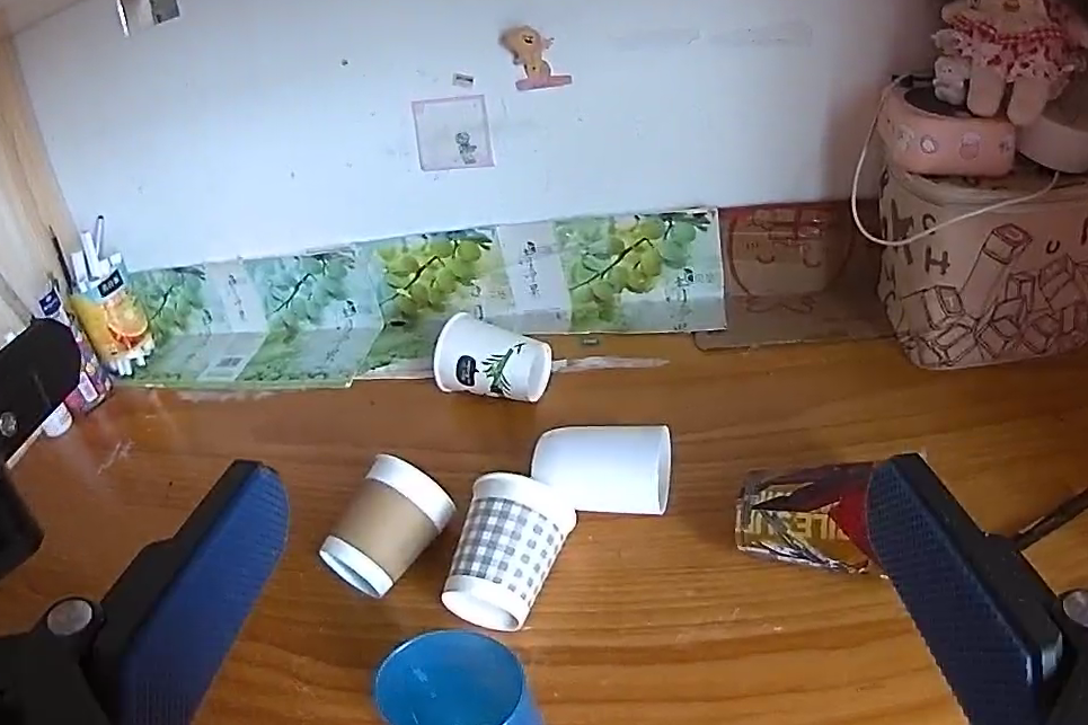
> If this photo is mirrored horizontally, which side of the small colourful packet @ 801,520 will the plain white cup @ 603,466 be on, right or left?
right
> To push the plain white cup @ 603,466 toward the small colourful packet @ 801,520, which side of the plain white cup @ 603,466 does my hand go on, right or left, from the camera's view?
left
